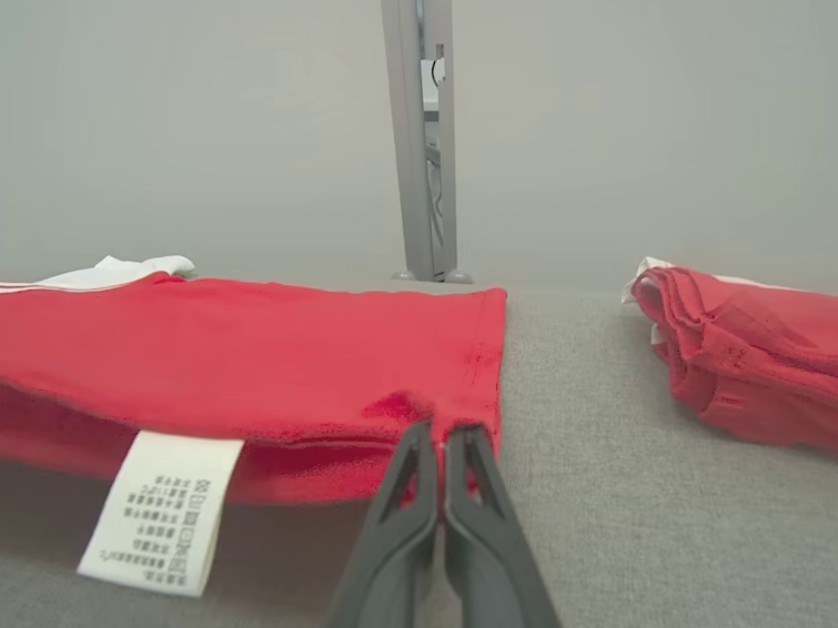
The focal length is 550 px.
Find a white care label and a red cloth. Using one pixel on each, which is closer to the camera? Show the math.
White care label: pixel (155, 530), depth: about 9.9 cm
Red cloth: pixel (803, 370), depth: about 22.8 cm
Compare the depths: 9.9 < 22.8
Closer to the camera: white care label
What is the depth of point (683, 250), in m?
0.660
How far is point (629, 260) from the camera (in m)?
0.680
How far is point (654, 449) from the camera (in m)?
0.249
